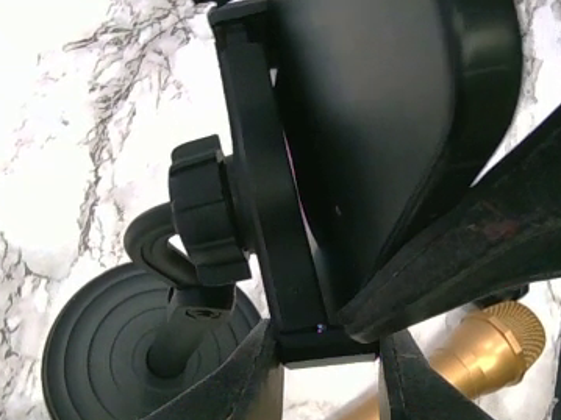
(1) Can you tell how far point (314, 80) is from the camera?
a. 4.5 in
b. 9.3 in
c. 2.1 in
Solution: a. 4.5 in
(2) Can you tell how far point (311, 361) is from the camera?
a. 10.1 in
b. 5.2 in
c. 19.5 in
Solution: b. 5.2 in
(3) Can you tell how far point (294, 181) is from the camera?
a. 12.2 in
b. 5.6 in
Solution: b. 5.6 in
(4) Can you tell how far point (472, 256) is from the camera?
a. 2.1 in
b. 3.0 in
c. 1.4 in
d. 1.0 in
Solution: b. 3.0 in
